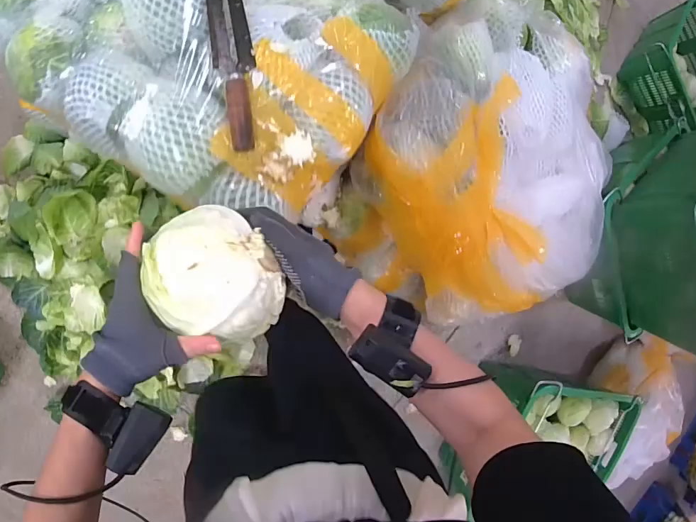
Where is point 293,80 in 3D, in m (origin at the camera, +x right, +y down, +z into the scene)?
(-0.067, -0.250, 0.566)

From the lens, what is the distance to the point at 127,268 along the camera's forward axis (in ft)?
1.151

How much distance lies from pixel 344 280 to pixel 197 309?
13.5cm

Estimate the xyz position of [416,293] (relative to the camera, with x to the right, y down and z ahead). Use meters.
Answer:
(0.144, 0.067, 0.902)

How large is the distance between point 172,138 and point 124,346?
0.302 metres

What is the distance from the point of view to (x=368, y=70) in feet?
1.988

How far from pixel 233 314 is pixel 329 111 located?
34.9 centimetres

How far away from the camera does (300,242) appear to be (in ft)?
1.271

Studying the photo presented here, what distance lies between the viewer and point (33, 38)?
0.455 m

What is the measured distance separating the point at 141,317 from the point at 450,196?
20.99 inches

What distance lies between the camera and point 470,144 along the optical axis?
27.82 inches

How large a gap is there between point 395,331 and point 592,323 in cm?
153.4

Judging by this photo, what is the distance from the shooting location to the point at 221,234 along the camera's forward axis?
36.1 centimetres

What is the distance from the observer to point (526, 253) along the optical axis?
2.540 ft

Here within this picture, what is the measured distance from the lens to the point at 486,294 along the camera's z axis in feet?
2.745

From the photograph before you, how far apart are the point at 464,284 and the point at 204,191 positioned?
19.98 inches

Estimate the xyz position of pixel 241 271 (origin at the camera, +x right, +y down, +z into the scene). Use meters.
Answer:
(-0.088, 0.009, 0.355)

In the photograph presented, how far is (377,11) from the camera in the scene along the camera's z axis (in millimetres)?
605

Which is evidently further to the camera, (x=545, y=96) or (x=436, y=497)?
(x=545, y=96)
